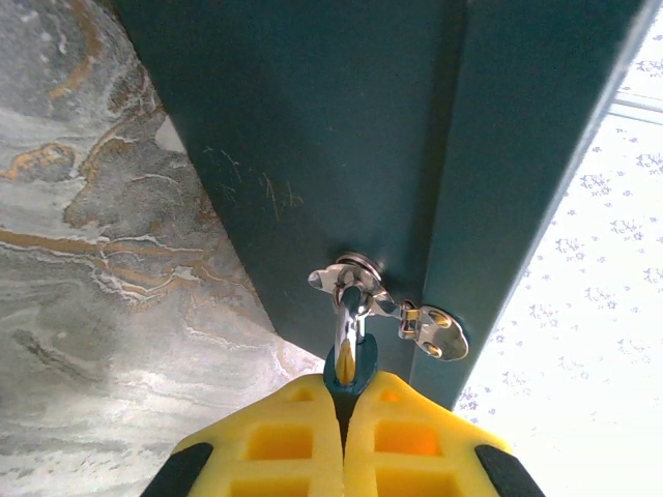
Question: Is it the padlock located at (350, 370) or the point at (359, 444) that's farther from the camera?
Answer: The padlock located at (350, 370)

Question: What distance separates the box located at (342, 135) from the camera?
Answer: 7.1cm

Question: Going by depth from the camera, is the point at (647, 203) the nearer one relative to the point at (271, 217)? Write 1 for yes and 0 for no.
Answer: 0

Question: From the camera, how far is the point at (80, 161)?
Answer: 7.2cm

